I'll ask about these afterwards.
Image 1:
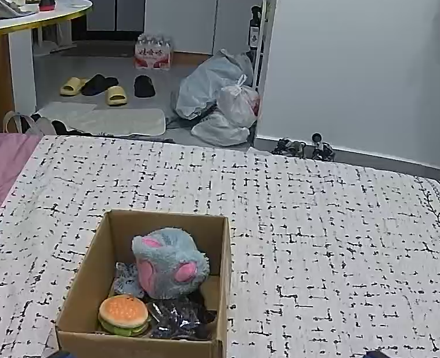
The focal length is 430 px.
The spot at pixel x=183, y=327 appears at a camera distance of 42.2 cm.
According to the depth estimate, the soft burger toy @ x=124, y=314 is 45.2 cm from the camera.
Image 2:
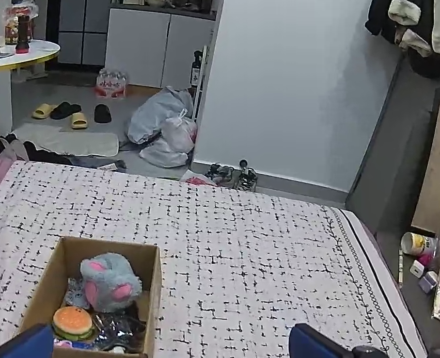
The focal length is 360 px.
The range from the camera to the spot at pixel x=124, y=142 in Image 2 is 203.2 cm.
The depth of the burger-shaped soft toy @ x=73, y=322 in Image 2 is 43.1 cm.
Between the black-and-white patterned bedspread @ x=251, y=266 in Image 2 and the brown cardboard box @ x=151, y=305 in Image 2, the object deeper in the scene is the black-and-white patterned bedspread.
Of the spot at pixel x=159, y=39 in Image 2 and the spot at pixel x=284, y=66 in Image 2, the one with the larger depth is the spot at pixel x=159, y=39 in Image 2.
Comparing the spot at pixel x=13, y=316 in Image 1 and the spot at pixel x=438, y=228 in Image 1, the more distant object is the spot at pixel x=438, y=228 in Image 1.
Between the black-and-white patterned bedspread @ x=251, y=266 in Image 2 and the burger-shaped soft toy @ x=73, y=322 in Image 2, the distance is 35.3 cm.
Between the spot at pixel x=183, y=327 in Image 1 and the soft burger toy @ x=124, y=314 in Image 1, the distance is 7.5 cm.
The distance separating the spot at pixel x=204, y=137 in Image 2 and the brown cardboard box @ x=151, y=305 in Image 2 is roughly 145.8 cm.
